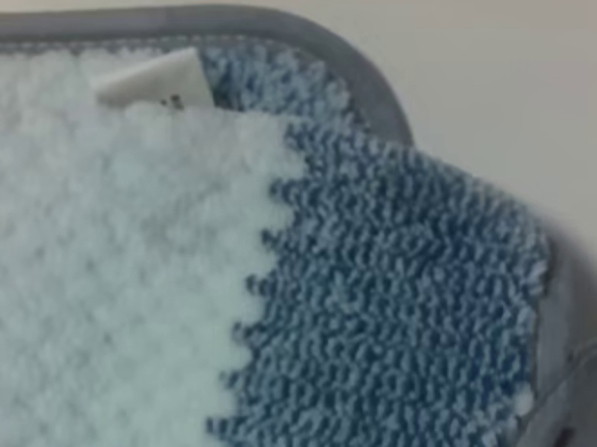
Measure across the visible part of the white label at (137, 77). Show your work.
Actual span ≈ 1.9 cm
Edges: (98, 77), (204, 77)
Span in the image = 204 − 98 = 106 px
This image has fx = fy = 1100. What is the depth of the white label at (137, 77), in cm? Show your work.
Depth = focal length × actual span / span in the image = 1100 × 1.9 / 106 = 19.7 cm
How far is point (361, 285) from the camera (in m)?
0.18
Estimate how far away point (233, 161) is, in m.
0.18
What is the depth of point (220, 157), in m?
0.18
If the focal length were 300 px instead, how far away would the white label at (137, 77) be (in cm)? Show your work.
Depth = focal length × actual span / span in the image = 300 × 1.9 / 106 = 5.4 cm
